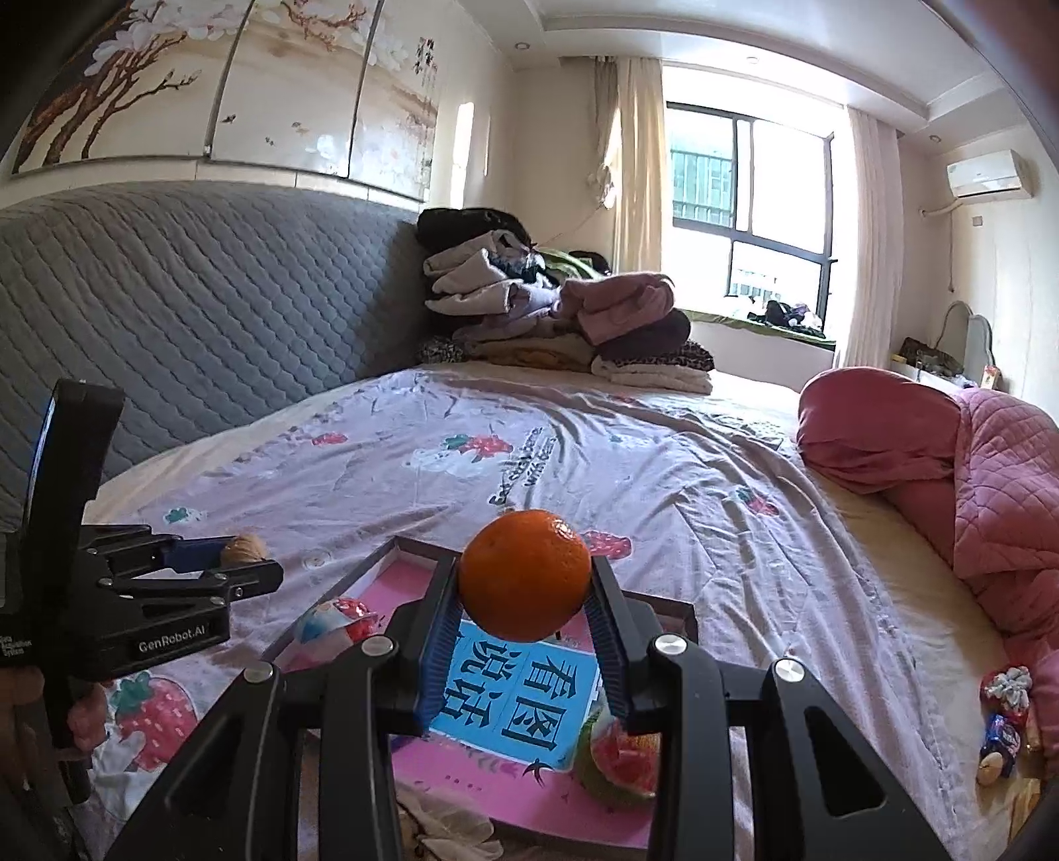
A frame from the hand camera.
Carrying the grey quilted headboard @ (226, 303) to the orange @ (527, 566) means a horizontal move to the right in the frame.
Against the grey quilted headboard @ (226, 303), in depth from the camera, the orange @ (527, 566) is closer.
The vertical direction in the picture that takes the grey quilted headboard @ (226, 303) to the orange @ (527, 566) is down.
